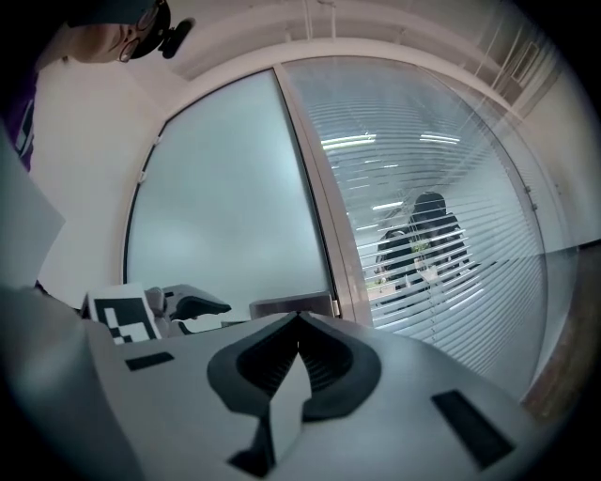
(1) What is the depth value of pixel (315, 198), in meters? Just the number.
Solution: 0.305
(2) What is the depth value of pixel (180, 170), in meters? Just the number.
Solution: 0.430
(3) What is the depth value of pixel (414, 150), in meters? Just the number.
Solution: 0.303
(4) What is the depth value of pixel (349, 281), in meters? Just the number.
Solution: 0.256
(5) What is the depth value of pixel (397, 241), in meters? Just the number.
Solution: 0.268
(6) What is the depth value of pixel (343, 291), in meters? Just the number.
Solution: 0.254
